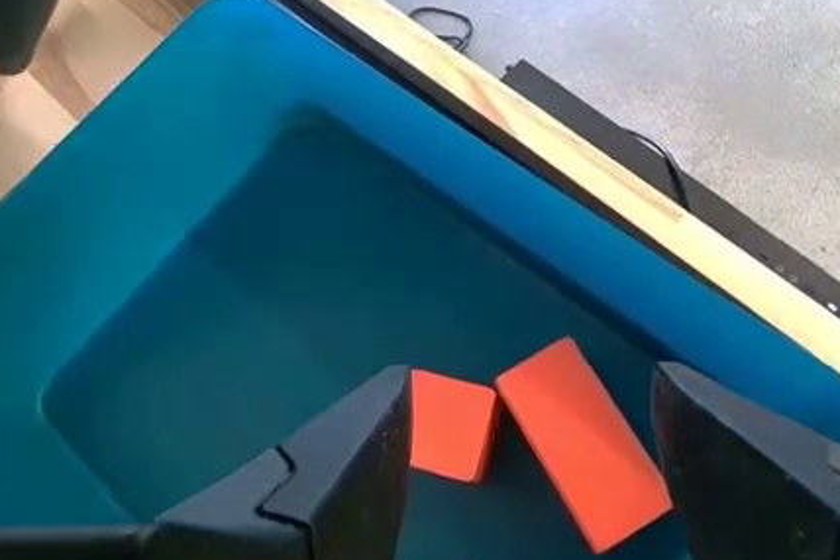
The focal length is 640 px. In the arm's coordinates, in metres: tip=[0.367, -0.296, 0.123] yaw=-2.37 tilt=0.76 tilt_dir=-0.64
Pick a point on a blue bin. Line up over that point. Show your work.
Blue bin: at (267, 238)
Spot straight below the gripper: (556, 458)
Gap right in the picture ≈ -0.119 m
Gap up in the picture ≈ 0.095 m
Picture right, in the arm's axes = (cos(yaw), sin(yaw)) = (cos(-2.37), sin(-2.37)) = (-0.717, -0.697)
Picture up, in the arm's axes = (-sin(yaw), cos(yaw)) = (0.697, -0.717)
Move = gap right * picture right + gap up * picture up = -0.119 * (-0.717, -0.697) + 0.095 * (0.697, -0.717) = (0.152, 0.015) m
New position = tip + move = (0.367, -0.296) + (0.152, 0.015) = (0.519, -0.281) m
Distance to move = sqrt(0.152^2 + 0.015^2) = 0.153 m
Lined up already (within 0.02 m)? 0.153 >= 0.02, so no
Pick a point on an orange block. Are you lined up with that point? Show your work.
Orange block: at (599, 466)
Spot straight below the gripper: (556, 458)
Gap right in the picture ≈ 0.013 m
Gap up in the picture ≈ -0.003 m
Picture right, in the arm's axes = (cos(yaw), sin(yaw)) = (cos(-2.37), sin(-2.37)) = (-0.717, -0.697)
Picture up, in the arm's axes = (-sin(yaw), cos(yaw)) = (0.697, -0.717)
Move = gap right * picture right + gap up * picture up = 0.013 * (-0.717, -0.697) + (-0.003) * (0.697, -0.717) = (-0.011, -0.007) m
New position = tip + move = (0.367, -0.296) + (-0.011, -0.007) = (0.356, -0.303) m
Distance to move = sqrt((-0.011)^2 + (-0.007)^2) = 0.013 m
Lined up (within 0.02 m)? 0.013 < 0.02, so yes
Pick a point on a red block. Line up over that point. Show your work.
Red block: at (456, 405)
Spot straight below the gripper: (556, 458)
Gap right in the picture ≈ -0.032 m
Gap up in the picture ≈ 0.017 m
Picture right, in the arm's axes = (cos(yaw), sin(yaw)) = (cos(-2.37), sin(-2.37)) = (-0.717, -0.697)
Picture up, in the arm's axes = (-sin(yaw), cos(yaw)) = (0.697, -0.717)
Move = gap right * picture right + gap up * picture up = -0.032 * (-0.717, -0.697) + 0.017 * (0.697, -0.717) = (0.035, 0.010) m
New position = tip + move = (0.367, -0.296) + (0.035, 0.010) = (0.402, -0.286) m
Distance to move = sqrt(0.035^2 + 0.010^2) = 0.036 m
Lined up already (within 0.02 m)? 0.036 >= 0.02, so no
